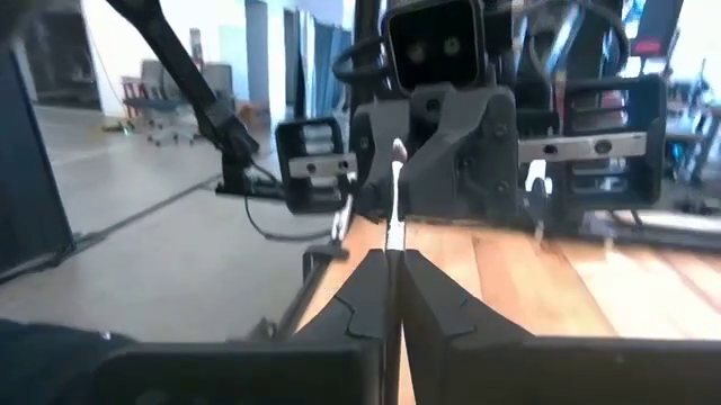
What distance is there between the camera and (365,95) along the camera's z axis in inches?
23.04

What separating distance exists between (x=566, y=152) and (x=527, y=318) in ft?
1.003

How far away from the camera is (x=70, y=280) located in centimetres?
176.7

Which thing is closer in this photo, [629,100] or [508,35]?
[629,100]

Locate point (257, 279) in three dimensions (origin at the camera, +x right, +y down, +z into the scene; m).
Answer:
(-0.513, 0.384, 1.876)

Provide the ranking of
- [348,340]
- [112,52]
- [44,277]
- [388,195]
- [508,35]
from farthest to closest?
[112,52] > [44,277] > [508,35] > [388,195] > [348,340]

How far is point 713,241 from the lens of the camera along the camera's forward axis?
0.587 metres

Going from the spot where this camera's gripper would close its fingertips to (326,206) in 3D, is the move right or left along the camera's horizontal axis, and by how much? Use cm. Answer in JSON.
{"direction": "left", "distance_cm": 2.8}

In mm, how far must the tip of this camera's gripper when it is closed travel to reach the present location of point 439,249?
455

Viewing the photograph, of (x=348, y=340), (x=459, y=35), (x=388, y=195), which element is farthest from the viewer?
(x=459, y=35)

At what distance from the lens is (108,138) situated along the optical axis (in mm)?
4565

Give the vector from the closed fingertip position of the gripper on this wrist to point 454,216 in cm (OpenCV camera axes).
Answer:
(2.8, -1.4, 3.4)

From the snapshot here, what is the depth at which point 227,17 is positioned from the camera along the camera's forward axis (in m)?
4.738

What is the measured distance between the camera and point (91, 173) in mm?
3300

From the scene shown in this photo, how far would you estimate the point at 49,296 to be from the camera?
1.648m

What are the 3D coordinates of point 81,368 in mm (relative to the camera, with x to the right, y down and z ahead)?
(-341, 203, 448)

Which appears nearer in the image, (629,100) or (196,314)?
(629,100)

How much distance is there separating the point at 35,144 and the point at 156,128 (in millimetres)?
3138

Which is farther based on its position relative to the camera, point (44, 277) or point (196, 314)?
point (44, 277)

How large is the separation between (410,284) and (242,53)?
17.791 ft

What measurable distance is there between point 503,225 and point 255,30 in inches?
199.64

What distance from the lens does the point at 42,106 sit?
189.19 inches

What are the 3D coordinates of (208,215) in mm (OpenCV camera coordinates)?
(-1053, 75, 2591)

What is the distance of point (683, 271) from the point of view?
1.704ft

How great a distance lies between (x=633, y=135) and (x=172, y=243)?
2393mm

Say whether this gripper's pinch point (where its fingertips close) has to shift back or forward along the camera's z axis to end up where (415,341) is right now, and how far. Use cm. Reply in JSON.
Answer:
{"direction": "back", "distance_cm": 2.6}

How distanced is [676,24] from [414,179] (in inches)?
37.47
